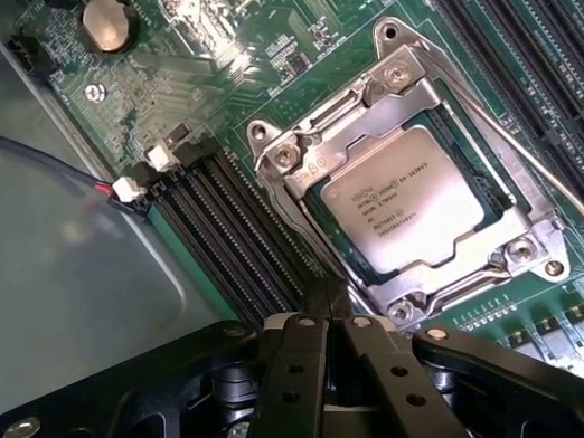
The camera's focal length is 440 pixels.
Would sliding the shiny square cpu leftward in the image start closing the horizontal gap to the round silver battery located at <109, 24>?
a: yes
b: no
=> a
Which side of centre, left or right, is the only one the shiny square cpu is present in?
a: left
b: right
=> b
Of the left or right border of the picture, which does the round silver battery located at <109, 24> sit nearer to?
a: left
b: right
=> a
